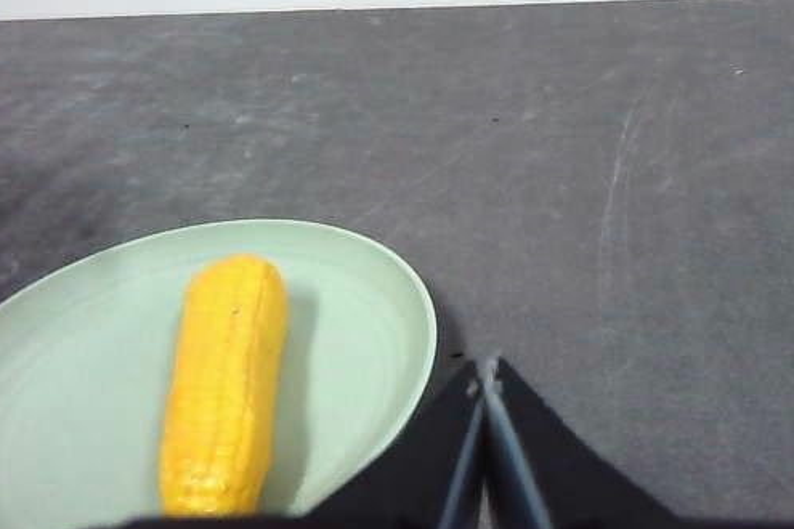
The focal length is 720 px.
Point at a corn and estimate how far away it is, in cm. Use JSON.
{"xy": [218, 432], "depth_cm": 23.7}
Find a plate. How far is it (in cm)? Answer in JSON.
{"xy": [68, 361], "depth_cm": 31.8}
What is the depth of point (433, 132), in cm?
50.8
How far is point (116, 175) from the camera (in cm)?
47.7
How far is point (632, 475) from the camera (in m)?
0.260
